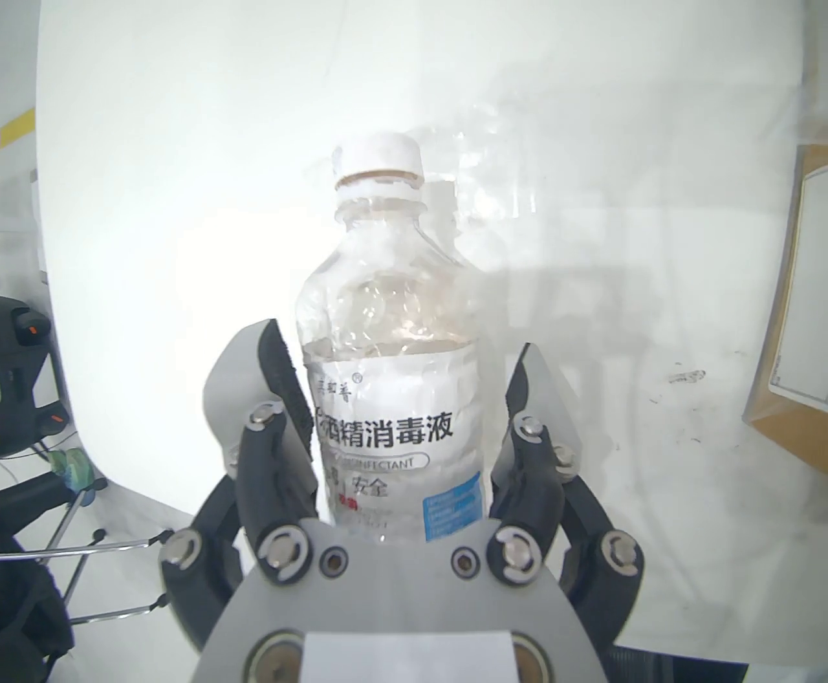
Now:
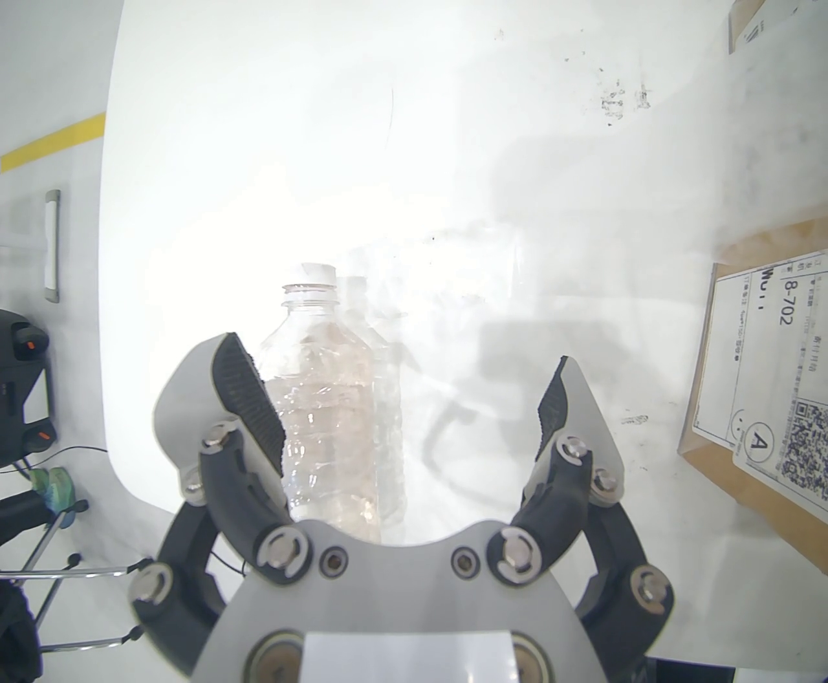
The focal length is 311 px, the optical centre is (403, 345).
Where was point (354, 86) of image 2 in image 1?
out of view
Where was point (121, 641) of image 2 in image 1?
[149, 609]
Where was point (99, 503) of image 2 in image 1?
[118, 480]
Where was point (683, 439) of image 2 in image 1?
[752, 401]
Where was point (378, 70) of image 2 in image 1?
out of view
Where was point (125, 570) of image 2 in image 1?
[148, 543]
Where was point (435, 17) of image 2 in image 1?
out of view
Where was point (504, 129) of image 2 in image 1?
out of view
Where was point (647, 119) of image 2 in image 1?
out of view
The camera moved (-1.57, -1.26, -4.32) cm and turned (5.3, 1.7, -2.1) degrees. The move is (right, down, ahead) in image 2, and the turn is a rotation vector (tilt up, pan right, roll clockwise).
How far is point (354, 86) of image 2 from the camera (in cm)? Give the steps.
Same point in image 1: out of view, so can't triangulate
Estimated depth ~ 18.6 cm
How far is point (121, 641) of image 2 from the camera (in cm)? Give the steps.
Same point in image 1: (149, 609)
Lens distortion: too large to triangulate
Estimated depth ~ 129.7 cm
